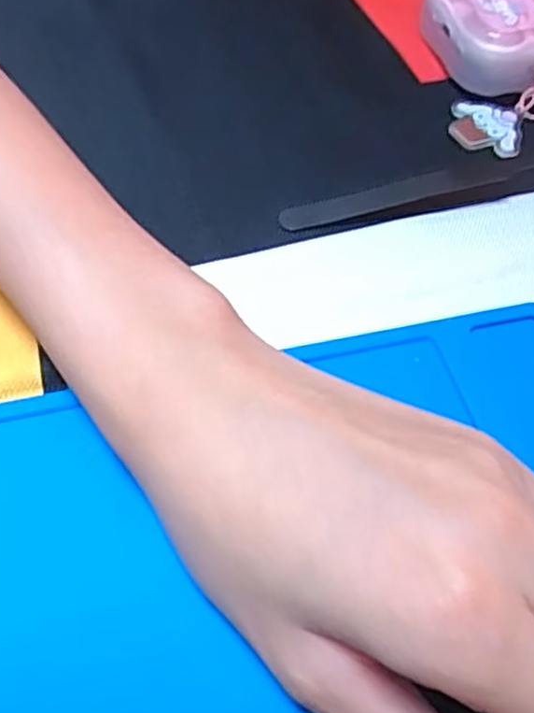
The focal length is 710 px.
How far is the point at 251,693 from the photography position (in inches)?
6.64

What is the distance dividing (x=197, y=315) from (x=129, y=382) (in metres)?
0.024

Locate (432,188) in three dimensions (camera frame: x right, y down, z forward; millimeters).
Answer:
(58, -60, 252)

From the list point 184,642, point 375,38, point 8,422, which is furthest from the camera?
point 375,38

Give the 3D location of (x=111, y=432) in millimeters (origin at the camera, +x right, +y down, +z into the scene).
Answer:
(-38, 18, 170)

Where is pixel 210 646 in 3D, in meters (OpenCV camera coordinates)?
(-0.014, 0.070, 0.174)

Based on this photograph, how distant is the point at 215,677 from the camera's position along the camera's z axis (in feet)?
0.560

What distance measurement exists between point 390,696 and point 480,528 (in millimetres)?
42

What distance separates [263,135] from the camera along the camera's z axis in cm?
30.0

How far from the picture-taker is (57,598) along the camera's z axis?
18.4 centimetres

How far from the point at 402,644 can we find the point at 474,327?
125mm

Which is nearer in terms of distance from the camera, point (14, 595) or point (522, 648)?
point (522, 648)

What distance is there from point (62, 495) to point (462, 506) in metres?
0.109

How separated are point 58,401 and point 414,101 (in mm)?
195

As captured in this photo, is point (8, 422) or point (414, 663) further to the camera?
point (8, 422)

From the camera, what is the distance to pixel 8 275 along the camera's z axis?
0.585 ft

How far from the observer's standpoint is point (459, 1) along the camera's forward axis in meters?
0.284

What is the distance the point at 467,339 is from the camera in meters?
0.226

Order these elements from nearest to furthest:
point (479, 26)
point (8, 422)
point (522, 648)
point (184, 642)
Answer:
point (522, 648) < point (184, 642) < point (8, 422) < point (479, 26)

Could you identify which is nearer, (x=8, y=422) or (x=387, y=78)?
(x=8, y=422)

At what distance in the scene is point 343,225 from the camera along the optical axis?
24.6 centimetres

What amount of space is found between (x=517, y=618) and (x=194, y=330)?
0.304ft

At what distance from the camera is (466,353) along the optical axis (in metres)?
0.225
